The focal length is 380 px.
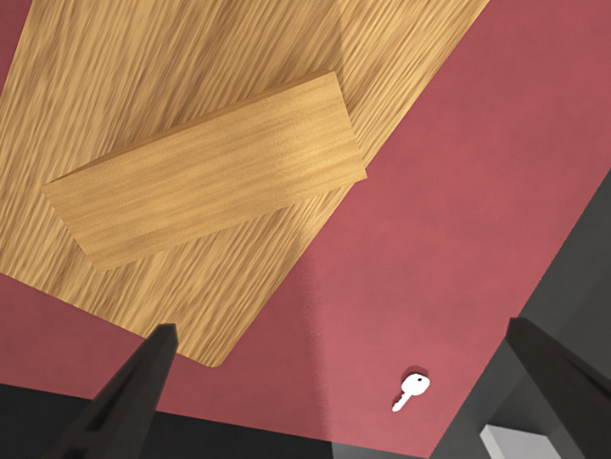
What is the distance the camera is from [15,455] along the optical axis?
50.8 cm

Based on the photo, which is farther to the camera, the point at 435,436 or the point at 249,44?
the point at 435,436

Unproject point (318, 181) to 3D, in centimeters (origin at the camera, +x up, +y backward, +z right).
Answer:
(2.2, -17.3, 0.6)

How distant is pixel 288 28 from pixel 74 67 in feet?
0.41

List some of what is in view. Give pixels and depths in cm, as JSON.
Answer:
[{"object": "block", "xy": [211, 172], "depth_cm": 16.9}, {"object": "key", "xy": [412, 387], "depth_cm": 32.1}]

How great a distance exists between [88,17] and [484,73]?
226 millimetres

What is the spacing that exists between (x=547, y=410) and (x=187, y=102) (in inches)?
60.34

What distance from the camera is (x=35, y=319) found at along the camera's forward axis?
0.28m

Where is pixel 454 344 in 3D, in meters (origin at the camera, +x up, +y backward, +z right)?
(-0.093, -0.308, 0.121)

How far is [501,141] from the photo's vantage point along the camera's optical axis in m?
0.24

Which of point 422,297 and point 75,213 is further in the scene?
point 422,297

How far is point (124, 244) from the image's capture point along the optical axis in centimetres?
18.2

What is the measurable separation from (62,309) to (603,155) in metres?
0.39

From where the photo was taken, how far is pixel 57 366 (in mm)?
305

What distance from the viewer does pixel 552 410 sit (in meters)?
1.27

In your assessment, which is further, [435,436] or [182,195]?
[435,436]

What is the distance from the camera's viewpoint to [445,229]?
0.27m

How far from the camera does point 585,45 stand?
0.723ft
